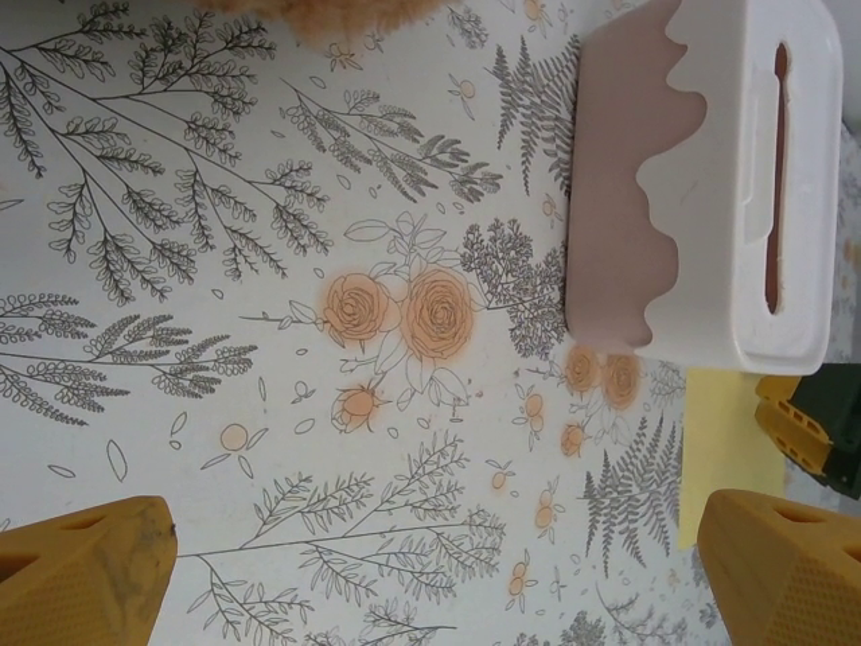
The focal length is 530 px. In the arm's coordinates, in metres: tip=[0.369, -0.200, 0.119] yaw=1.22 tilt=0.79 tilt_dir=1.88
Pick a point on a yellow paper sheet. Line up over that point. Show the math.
Yellow paper sheet: pixel (728, 454)
Spot straight below the gripper: (235, 431)
Gap right in the image ≈ 0.382 m
Gap up in the image ≈ -0.070 m
Image right, in the arm's axes = (cos(yaw), sin(yaw)) = (cos(1.22), sin(1.22)) = (0.344, 0.939)
Image up, in the arm's axes = (-sin(yaw), cos(yaw)) = (-0.939, 0.344)
Move = gap right × image right + gap up × image up = 0.382 × (0.344, 0.939) + (-0.070) × (-0.939, 0.344) = (0.197, 0.335) m
Goal = tip + move = (0.369, -0.200) + (0.197, 0.335) = (0.566, 0.135) m
Length of the move = √(0.197² + 0.335²) = 0.389 m
Lined up before the move (within 0.02 m)? 0.389 ≥ 0.02, so no
